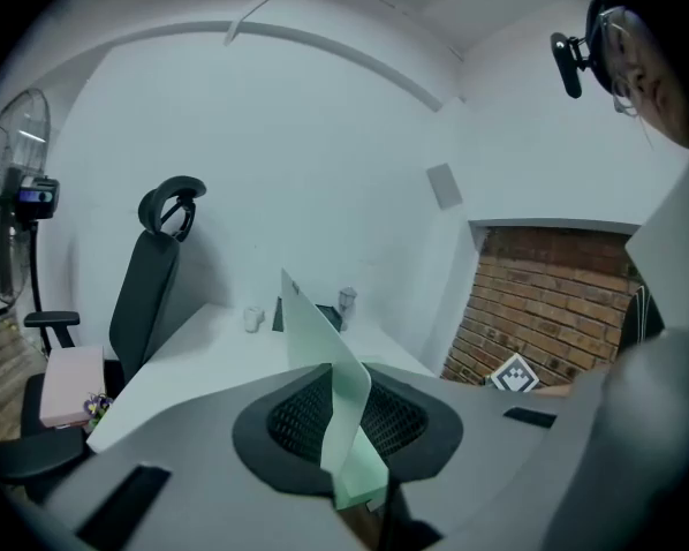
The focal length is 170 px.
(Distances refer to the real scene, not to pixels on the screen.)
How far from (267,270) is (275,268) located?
0.106 ft

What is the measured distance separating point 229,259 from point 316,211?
38.1cm

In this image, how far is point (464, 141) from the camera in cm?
77.6

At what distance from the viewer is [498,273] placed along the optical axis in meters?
0.697

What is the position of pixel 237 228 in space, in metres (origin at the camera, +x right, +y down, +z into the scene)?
(-0.392, -0.175, 0.570)

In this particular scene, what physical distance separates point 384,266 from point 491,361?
68.4 centimetres

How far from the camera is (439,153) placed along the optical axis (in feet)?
2.682

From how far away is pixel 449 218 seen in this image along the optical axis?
2.658 ft

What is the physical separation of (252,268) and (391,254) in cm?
60.5

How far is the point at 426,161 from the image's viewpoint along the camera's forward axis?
799 mm

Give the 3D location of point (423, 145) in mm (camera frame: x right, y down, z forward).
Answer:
(431, -703, 777)

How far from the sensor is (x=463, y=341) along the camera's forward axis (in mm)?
783

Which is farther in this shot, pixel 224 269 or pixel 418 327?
pixel 418 327

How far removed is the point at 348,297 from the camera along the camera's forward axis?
0.701 metres

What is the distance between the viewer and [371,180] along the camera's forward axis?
0.715 meters

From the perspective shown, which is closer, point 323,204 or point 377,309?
point 323,204

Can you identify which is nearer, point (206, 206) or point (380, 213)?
point (206, 206)
